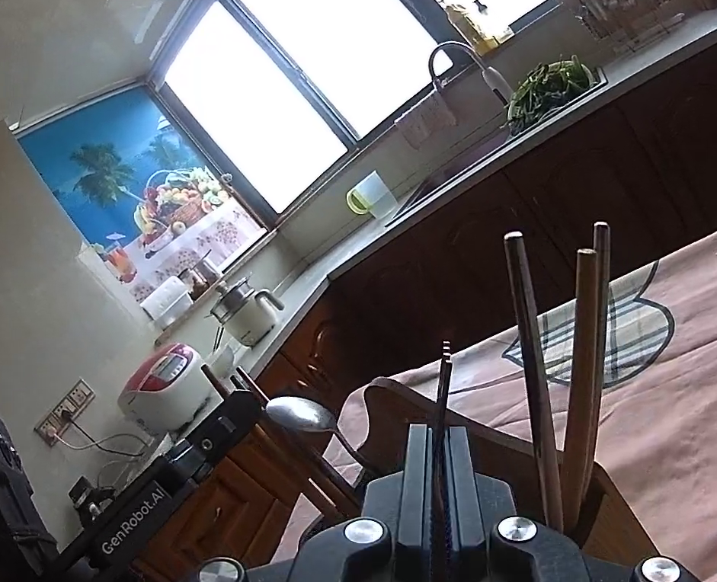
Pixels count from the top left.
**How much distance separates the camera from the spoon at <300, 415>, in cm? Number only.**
22.8

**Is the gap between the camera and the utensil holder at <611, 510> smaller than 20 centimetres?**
Yes

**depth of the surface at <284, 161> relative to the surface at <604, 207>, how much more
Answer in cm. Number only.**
126.2

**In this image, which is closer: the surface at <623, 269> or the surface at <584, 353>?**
surface at <584, 353>

